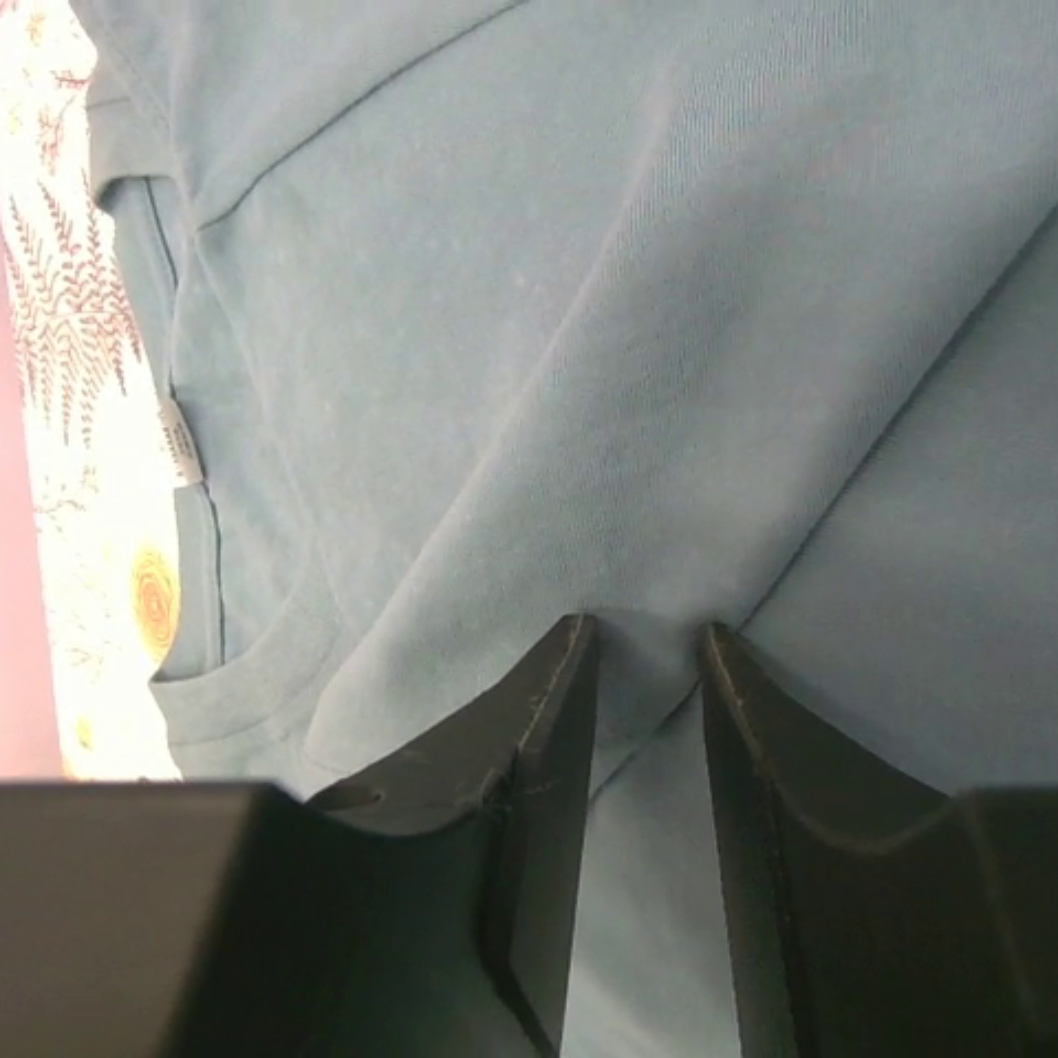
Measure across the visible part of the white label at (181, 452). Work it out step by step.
Physical size ≈ 2.6 cm
Edges: (167, 398), (190, 483)
Size in the image = sqrt((190 - 167)^2 + (483 - 398)^2) = 88 px
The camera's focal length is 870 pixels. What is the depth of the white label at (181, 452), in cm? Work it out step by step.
Depth = focal length * physical size / size in the image = 870 * 2.6 / 88 = 25.7 cm
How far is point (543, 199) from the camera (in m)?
0.160
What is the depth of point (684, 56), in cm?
13.3
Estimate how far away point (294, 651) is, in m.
0.238
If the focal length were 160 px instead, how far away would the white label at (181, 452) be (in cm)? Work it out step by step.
Depth = focal length * physical size / size in the image = 160 * 2.6 / 88 = 4.7 cm
